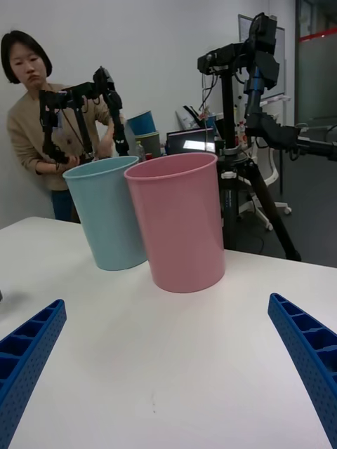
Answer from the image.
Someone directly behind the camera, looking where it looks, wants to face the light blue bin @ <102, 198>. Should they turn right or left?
Left.
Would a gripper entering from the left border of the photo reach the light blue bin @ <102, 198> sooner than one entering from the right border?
Yes.
